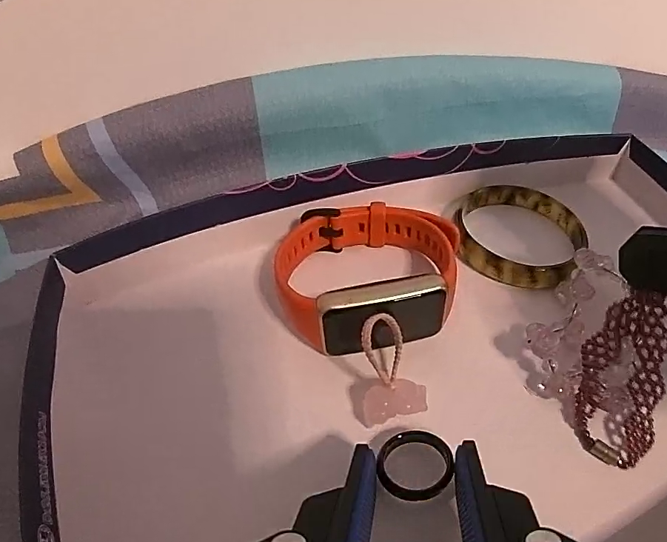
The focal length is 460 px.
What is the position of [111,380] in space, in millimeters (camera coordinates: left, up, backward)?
(83, -36, -150)

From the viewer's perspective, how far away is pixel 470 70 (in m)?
0.250

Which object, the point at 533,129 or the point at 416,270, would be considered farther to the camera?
the point at 533,129

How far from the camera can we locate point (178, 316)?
6.63 inches

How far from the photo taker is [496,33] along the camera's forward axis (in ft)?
0.816

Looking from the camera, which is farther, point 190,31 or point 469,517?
point 190,31

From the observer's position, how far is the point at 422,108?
0.827ft

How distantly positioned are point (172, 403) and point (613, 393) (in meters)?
0.149

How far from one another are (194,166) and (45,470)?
6.92 inches

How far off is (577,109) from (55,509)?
352 mm

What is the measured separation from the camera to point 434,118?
256mm

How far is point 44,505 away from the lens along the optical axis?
98 mm

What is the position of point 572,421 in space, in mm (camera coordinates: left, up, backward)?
(-78, -48, -128)

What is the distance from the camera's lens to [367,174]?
190mm

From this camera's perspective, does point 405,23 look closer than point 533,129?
Yes

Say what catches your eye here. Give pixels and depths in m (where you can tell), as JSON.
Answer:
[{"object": "bangle", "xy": [520, 238]}, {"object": "black ring", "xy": [414, 466]}, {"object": "orange watch band", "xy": [364, 279]}, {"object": "white-lined box tray", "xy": [61, 338], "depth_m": 0.151}, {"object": "dangling garnet beaded bracelet", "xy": [619, 375]}, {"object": "pale pink charm", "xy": [390, 401], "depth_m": 0.137}]

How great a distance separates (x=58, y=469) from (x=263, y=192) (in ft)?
0.417

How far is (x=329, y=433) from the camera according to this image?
0.434ft
